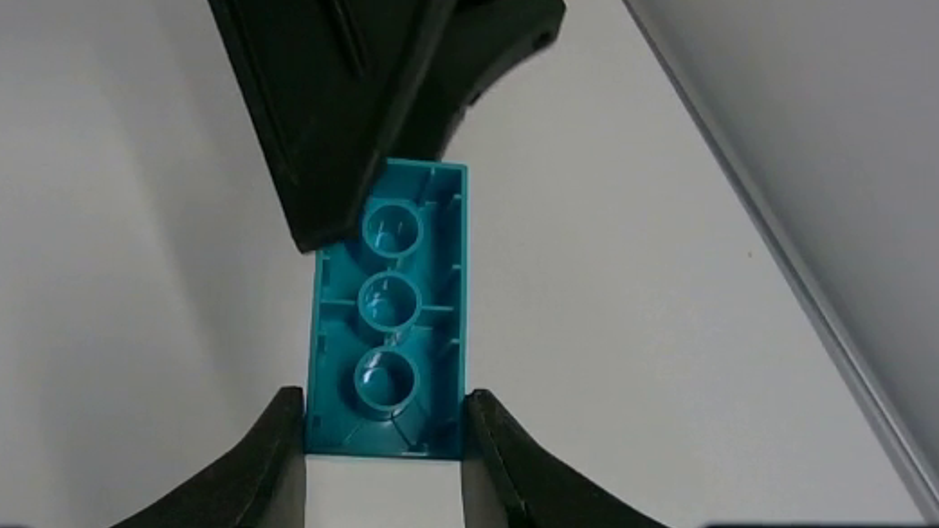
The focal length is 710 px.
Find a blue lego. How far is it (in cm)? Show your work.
Position in the image: (390, 310)
Endpoints: (383, 454), (394, 161)
Size in pixels = √((394 - 383)² + (454 - 161)²) = 293 px
Real size ≈ 6.3 cm
Distance from the camera = focal length × real size / size in pixels = 710 × 6.3 / 293 = 15.3 cm
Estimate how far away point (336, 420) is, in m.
0.14
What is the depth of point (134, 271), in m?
0.39
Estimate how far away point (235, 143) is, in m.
0.43
